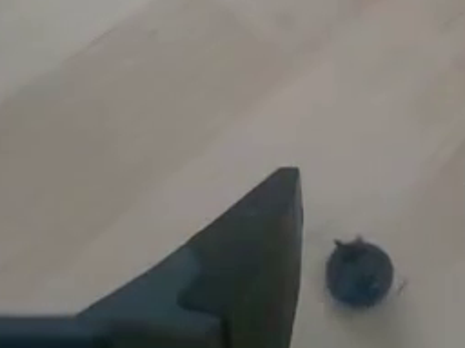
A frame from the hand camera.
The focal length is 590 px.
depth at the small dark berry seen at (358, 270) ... 13.8 cm.
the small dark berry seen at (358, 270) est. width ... 1.6 cm.
